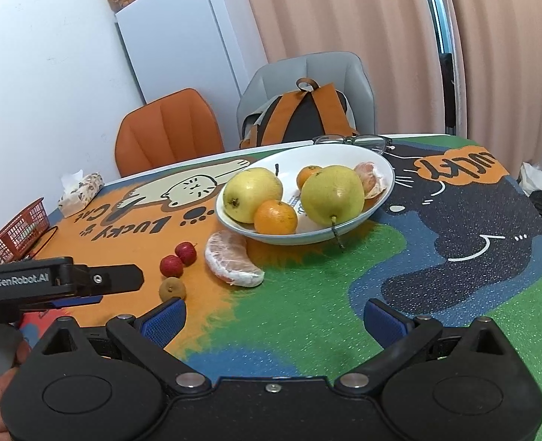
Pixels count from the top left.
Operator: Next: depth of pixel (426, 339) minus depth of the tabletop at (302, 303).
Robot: Roughly -15.4 cm.
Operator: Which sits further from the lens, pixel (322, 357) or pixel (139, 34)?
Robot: Pixel (139, 34).
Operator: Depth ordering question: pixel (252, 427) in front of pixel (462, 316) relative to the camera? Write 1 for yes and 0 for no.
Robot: 1
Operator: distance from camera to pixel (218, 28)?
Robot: Roughly 93.9 cm.
